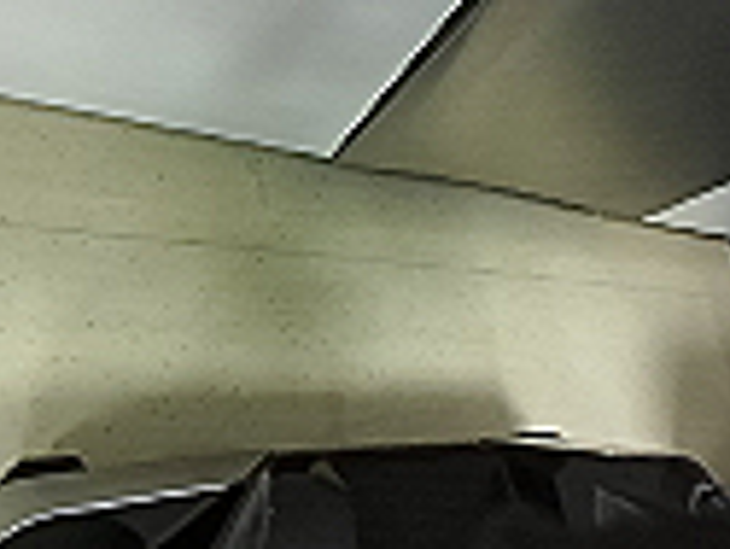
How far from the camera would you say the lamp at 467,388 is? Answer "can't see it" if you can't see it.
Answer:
can't see it
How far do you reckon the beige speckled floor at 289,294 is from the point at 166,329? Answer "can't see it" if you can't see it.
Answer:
Roughly 16.3 cm.
